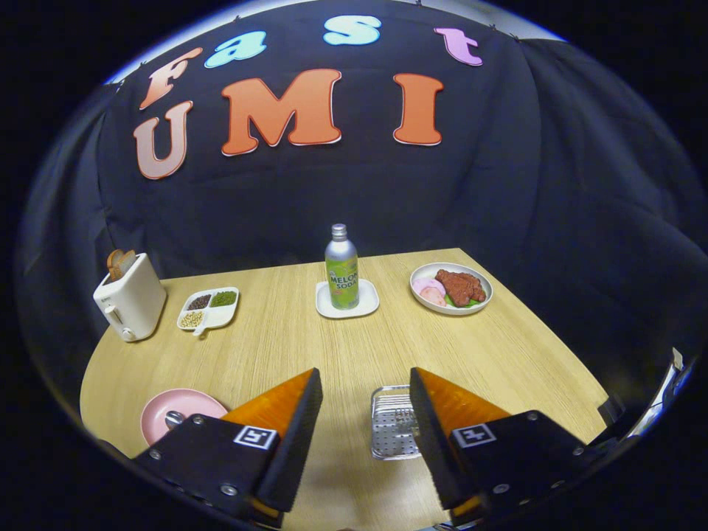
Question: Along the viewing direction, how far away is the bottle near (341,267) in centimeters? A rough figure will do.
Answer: 46

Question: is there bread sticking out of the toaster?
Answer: yes, at the top

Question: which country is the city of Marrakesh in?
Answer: Marrakesh is in Morocco.

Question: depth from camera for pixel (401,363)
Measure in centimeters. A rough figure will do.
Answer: 37

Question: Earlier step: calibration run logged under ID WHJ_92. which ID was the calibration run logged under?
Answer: WHJ_92

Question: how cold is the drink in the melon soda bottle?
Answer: can't tell from a photo

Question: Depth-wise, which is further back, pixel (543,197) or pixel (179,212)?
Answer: pixel (179,212)

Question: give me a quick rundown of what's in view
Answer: A gripper's two orange and black fingers reach over a light wood table with a toaster, a sectioned dish, a soda bottle on a white plate, a bowl of food, a pink plate and a metal tray, with colorful letters on a dark curtain behind.

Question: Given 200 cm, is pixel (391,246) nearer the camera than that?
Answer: yes

